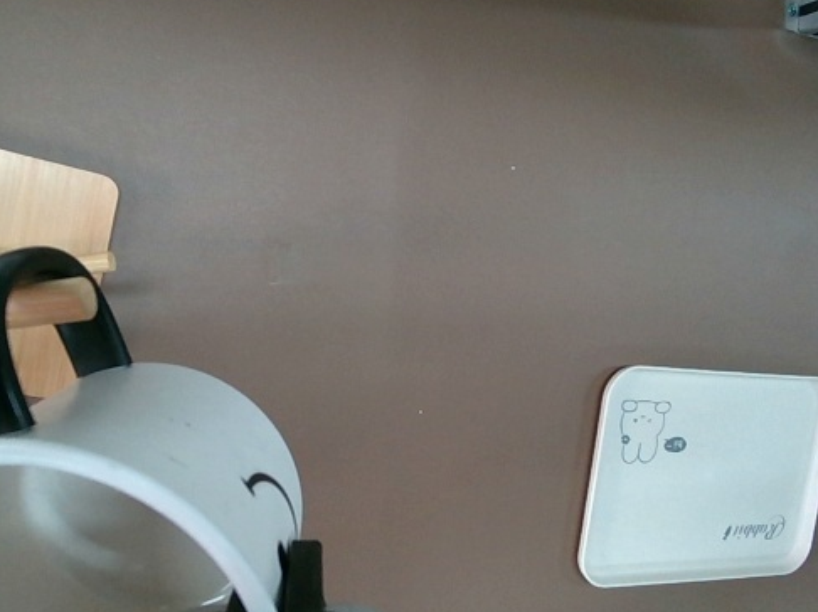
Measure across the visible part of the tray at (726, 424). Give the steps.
Actual span ≈ 22.0 cm
Opposite edges: (701, 580), (714, 370)
Span in pixels = √((714 − 701)² + (580 − 370)²) = 210 px
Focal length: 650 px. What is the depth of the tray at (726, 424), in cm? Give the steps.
Distance = focal length × actual span ÷ span in pixels = 650 × 22.0 ÷ 210 = 68.1 cm
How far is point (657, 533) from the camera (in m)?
0.646
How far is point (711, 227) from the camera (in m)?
0.626
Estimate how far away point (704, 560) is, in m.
0.669
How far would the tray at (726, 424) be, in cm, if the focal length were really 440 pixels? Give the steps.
Distance = focal length × actual span ÷ span in pixels = 440 × 22.0 ÷ 210 = 46.1 cm
